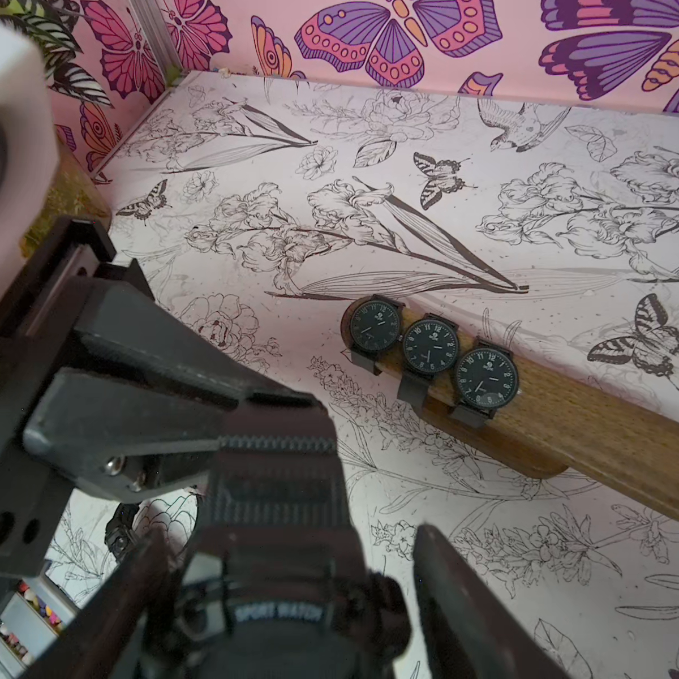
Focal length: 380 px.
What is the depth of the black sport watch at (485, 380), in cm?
25.2
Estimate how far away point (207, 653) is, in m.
0.062
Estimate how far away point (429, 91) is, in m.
0.586
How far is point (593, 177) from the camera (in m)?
0.426
